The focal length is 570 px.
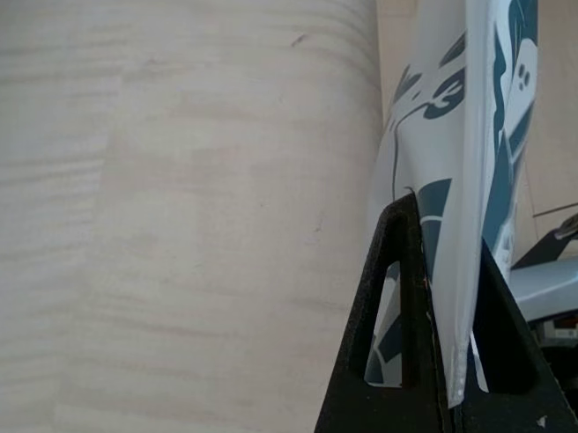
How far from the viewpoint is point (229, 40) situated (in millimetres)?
311

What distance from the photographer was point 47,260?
0.863 feet

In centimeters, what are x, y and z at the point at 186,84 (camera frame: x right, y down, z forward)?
(-5.0, -6.6, 30.1)

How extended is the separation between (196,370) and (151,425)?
0.03 metres

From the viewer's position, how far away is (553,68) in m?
1.18

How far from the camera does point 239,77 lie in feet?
0.98

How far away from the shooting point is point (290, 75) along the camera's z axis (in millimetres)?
295

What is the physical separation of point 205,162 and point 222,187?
0.02m

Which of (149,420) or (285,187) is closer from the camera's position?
(149,420)

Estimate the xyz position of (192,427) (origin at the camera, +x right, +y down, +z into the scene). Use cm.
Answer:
(-3.6, 7.9, 22.2)

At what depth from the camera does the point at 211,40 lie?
312 millimetres

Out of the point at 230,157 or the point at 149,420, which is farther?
the point at 230,157

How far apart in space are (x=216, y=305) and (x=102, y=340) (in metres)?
0.05

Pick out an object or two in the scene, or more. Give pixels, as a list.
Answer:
- white film (467,173)

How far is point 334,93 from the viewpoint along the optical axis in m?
0.29

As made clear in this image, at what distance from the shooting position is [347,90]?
0.29 metres

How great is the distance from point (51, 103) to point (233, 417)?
0.597ft
